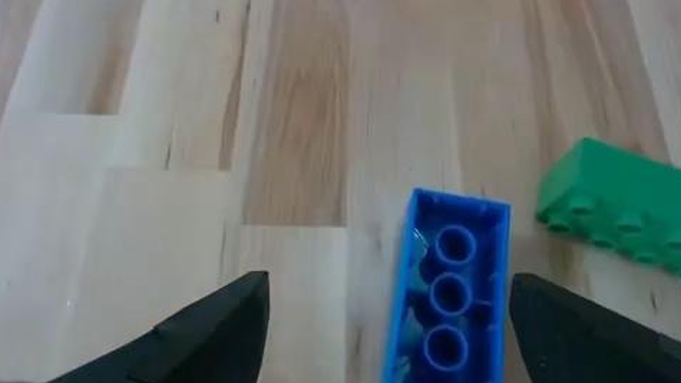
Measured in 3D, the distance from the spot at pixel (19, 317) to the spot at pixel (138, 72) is ten centimetres.
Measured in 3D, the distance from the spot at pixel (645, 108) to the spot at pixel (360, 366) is sixteen centimetres.
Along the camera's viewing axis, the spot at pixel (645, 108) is nineteen centimetres out.
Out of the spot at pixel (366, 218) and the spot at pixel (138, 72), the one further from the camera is the spot at pixel (138, 72).
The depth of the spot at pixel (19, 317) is fifteen centimetres.
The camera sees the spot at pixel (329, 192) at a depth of seventeen centimetres.
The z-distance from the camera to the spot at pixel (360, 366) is fifteen centimetres.
